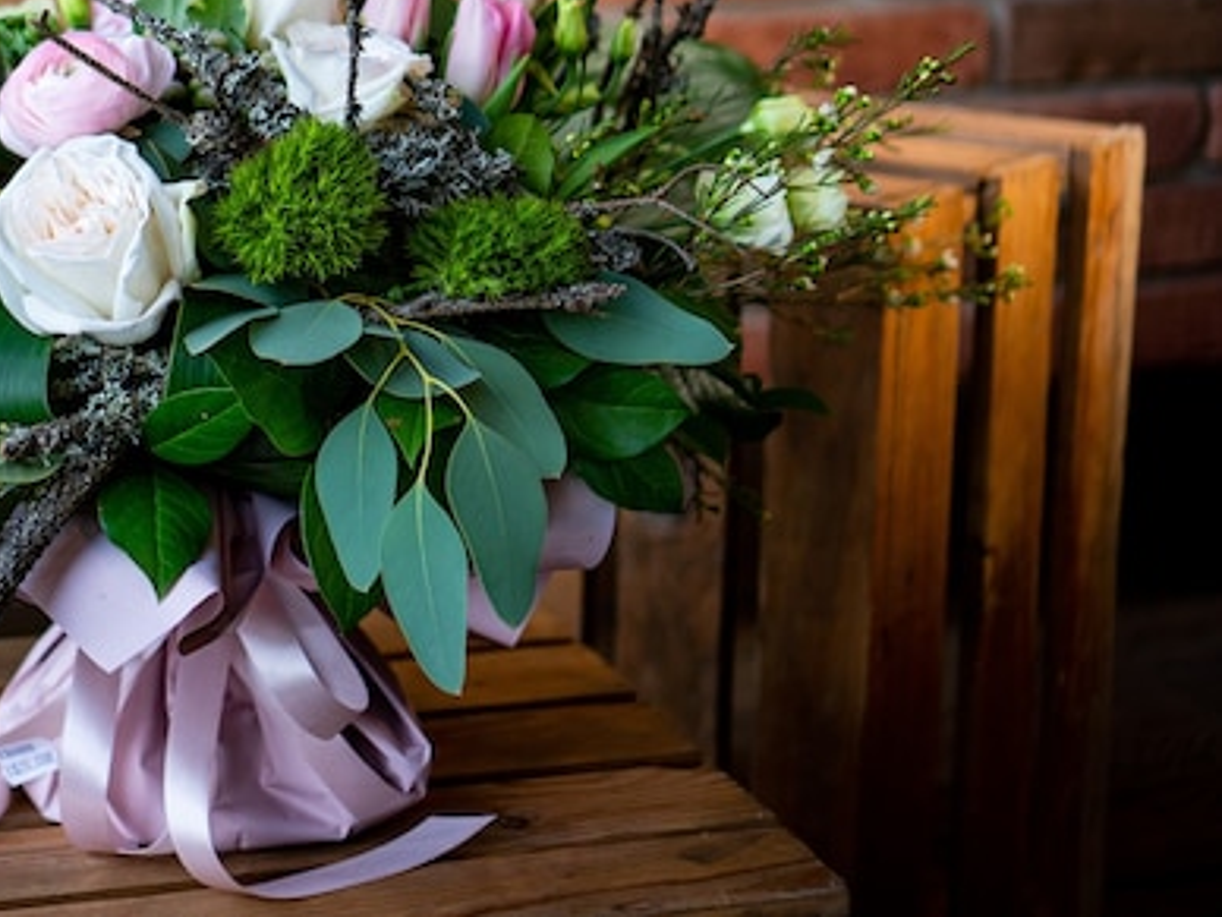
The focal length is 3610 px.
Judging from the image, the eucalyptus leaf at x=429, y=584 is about 6 cm long.
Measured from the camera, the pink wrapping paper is 123 cm away.
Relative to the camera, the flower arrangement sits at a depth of 116 cm.
